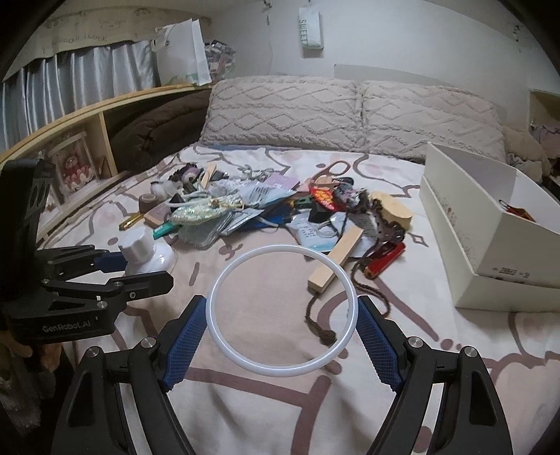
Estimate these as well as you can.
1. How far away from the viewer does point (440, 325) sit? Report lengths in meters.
It's roughly 0.153 m from the lens.
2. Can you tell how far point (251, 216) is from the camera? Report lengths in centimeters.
29.6 cm, roughly.
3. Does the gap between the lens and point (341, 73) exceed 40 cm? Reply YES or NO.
YES
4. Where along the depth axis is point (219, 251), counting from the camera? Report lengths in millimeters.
Estimated at 269 mm.
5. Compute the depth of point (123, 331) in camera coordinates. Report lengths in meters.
Around 0.162 m.
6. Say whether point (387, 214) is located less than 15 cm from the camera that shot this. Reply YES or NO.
NO
